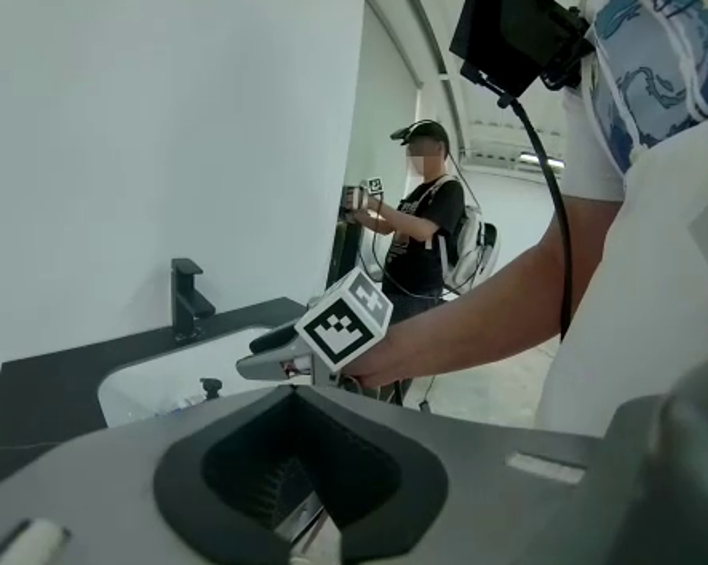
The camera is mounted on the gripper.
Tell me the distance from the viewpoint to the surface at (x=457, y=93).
204.0 cm

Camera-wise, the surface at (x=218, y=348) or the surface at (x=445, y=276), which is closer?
the surface at (x=218, y=348)

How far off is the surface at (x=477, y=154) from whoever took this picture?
359.5 cm

